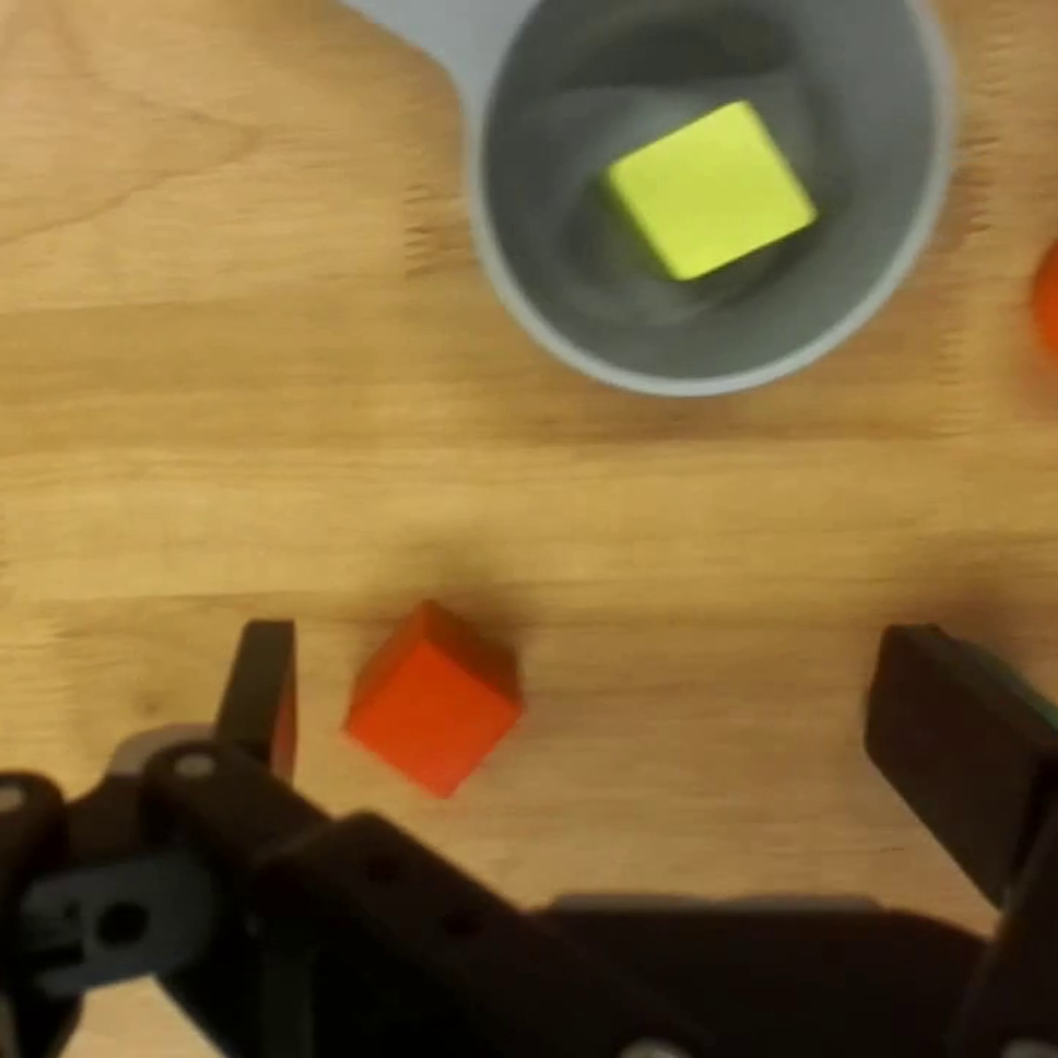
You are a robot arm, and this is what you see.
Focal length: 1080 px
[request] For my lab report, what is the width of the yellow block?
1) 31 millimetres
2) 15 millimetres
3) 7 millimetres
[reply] 1
